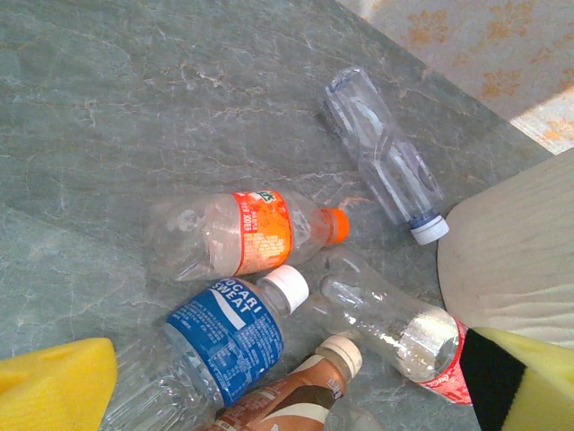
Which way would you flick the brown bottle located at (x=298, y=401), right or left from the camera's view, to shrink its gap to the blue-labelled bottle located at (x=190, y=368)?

left

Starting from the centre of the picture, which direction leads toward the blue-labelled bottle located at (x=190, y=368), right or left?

left

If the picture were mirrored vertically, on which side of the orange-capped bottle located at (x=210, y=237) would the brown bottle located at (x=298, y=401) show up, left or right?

right

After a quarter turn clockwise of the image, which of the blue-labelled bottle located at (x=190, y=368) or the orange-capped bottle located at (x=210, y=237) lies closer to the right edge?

the orange-capped bottle

